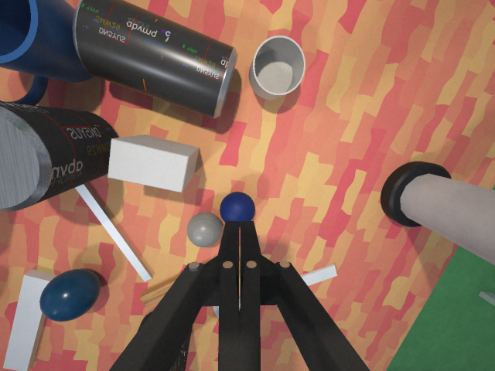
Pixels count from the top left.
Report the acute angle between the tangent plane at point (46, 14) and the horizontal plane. 89°
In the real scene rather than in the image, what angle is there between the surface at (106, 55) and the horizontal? 28°
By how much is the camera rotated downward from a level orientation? 73°
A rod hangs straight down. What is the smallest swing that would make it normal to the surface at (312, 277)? 1°
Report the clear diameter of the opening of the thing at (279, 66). 5 centimetres
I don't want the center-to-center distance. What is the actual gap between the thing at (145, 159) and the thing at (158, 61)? 4 centimetres
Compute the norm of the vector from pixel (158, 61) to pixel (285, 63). 13 centimetres
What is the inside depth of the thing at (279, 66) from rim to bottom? 4 centimetres
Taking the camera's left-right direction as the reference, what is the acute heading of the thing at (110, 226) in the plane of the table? 66°
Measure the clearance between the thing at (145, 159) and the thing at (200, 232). 4 centimetres
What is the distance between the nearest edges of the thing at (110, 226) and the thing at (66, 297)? 4 centimetres
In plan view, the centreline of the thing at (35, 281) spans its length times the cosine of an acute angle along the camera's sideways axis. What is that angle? 66°
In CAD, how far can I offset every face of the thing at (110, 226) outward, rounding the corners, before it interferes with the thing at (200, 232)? 8 centimetres
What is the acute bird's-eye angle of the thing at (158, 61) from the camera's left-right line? 19°
